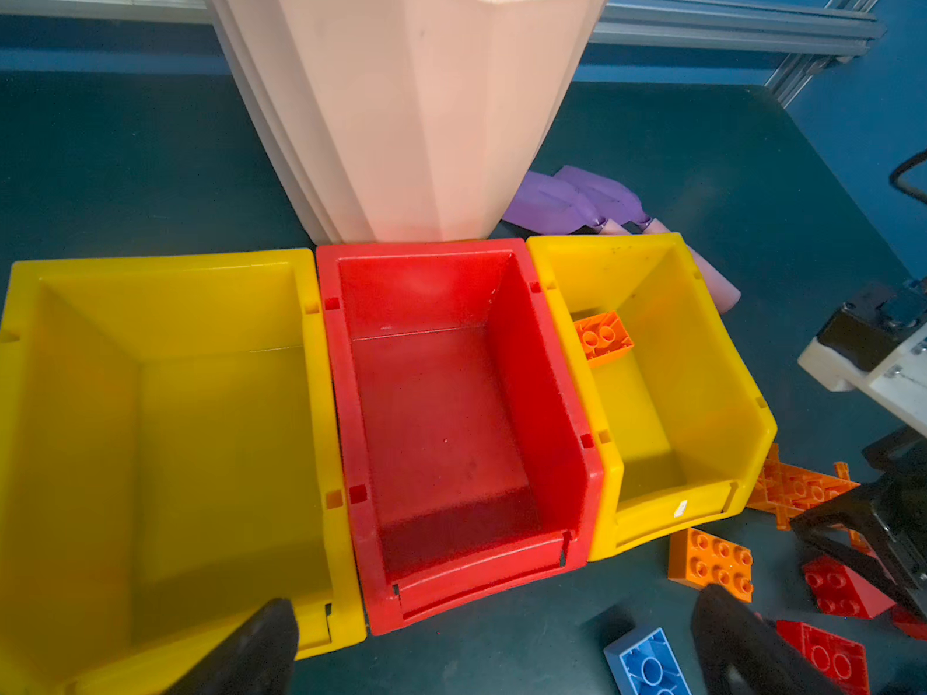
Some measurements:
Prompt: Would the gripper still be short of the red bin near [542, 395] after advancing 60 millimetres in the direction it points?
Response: Yes

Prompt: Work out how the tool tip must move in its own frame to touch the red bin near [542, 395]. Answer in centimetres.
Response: Right by 3.3 centimetres, down by 2.2 centimetres, forward by 13.5 centimetres

